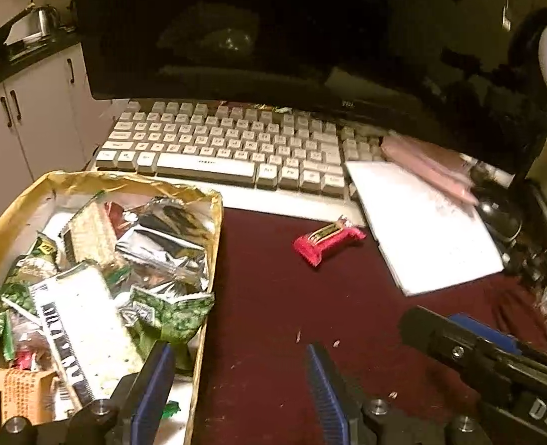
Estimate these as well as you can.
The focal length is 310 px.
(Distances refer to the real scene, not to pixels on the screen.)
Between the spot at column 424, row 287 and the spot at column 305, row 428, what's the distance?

17.7 centimetres

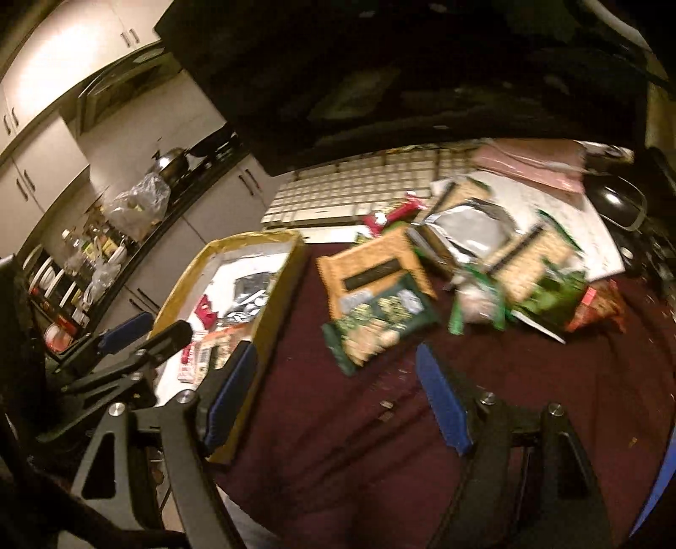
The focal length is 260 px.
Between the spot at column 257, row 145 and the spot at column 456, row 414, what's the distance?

50.7 centimetres

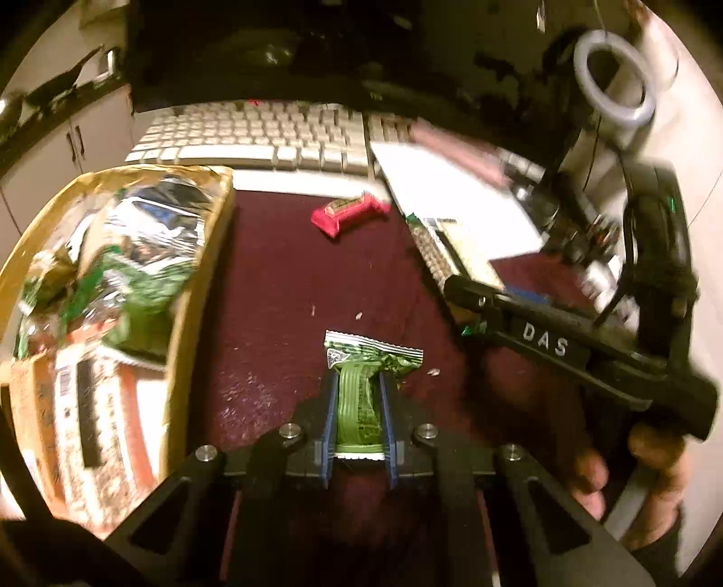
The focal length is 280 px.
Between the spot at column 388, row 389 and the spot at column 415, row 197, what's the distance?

21.0 centimetres

